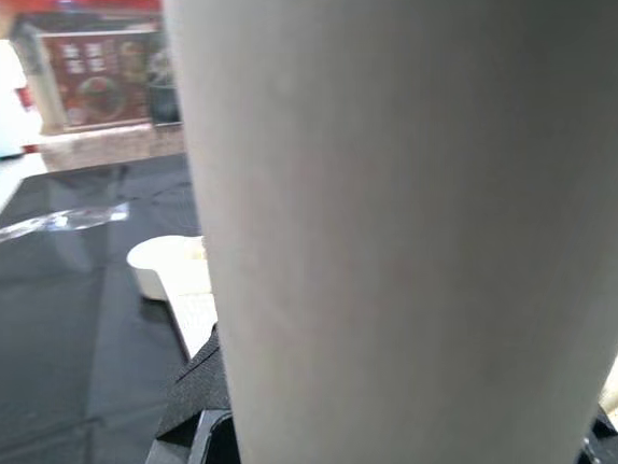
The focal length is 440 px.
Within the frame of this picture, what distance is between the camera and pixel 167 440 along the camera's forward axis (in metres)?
0.065

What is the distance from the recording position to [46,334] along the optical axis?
31.6 cm

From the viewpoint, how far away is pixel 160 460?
0.063 m

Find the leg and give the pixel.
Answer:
(407, 200)

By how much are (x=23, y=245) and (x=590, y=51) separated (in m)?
0.488

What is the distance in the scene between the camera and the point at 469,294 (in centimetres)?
4.3

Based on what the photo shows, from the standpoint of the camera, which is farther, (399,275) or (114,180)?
(114,180)

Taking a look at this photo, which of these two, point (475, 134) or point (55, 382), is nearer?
point (475, 134)

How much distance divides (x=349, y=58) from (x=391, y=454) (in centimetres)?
4.6

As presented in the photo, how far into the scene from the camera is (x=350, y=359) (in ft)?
0.157

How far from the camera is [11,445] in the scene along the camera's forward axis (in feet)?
0.787

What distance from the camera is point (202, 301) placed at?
31.9 centimetres

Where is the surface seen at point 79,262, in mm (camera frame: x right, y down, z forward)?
(-207, 27, 397)

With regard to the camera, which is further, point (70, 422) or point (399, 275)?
point (70, 422)

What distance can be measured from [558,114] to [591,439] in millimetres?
54

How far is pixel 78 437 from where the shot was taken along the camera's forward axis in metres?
0.243

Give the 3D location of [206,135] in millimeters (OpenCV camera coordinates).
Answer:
(-11, -10, 45)

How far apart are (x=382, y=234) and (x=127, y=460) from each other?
24.6 centimetres
